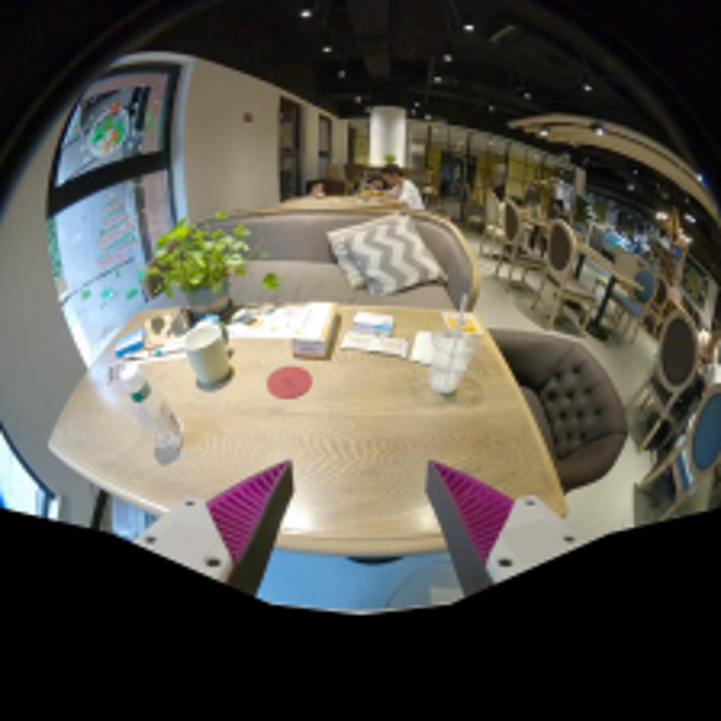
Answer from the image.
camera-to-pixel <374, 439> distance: 44.6 cm
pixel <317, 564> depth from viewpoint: 82.8 cm
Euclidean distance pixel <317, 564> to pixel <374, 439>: 76.3 cm
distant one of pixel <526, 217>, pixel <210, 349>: pixel <526, 217>
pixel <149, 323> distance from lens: 62.3 cm
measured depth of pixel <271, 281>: 71.0 cm
